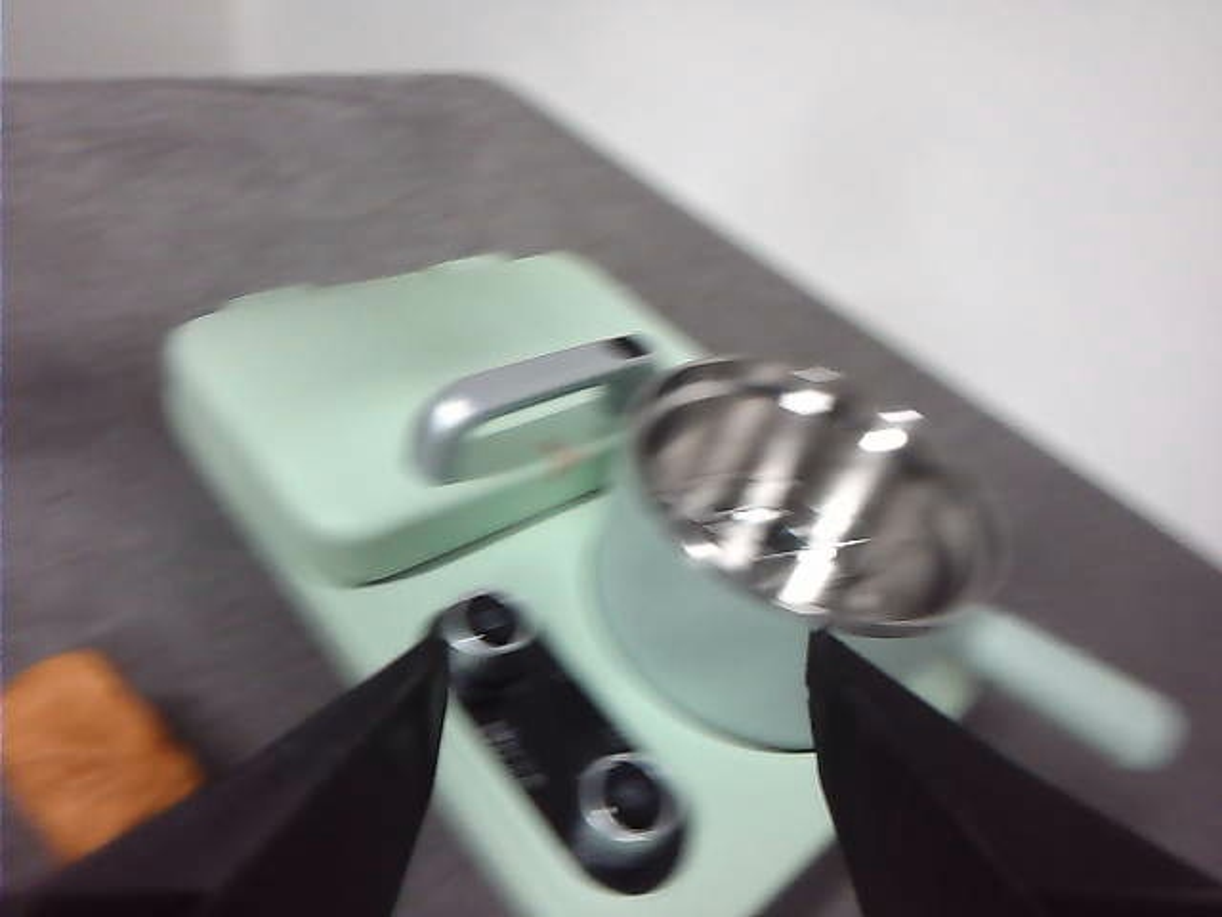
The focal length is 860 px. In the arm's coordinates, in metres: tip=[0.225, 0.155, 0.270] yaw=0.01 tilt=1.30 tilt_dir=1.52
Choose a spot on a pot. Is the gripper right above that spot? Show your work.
Pot: at (802, 554)
Spot straight below the gripper: below the image
Error right in the image ≈ 0.123 m
Error up in the image ≈ 0.219 m
Image right, in the arm's axes = (cos(yaw), sin(yaw)) = (cos(0.01), sin(0.01)) = (1.000, 0.010)
Image up, in the arm's axes = (-sin(yaw), cos(yaw)) = (-0.010, 1.000)
Move = error right × image right + error up × image up = 0.123 × (1.000, 0.010) + 0.219 × (-0.010, 1.000) = (0.121, 0.220) m
New position = tip + move = (0.225, 0.155) + (0.121, 0.220) = (0.346, 0.375) m
Length of the move = √(0.121² + 0.220²) = 0.251 m
Lined up (within 0.02 m)? 0.251 ≥ 0.02, so no
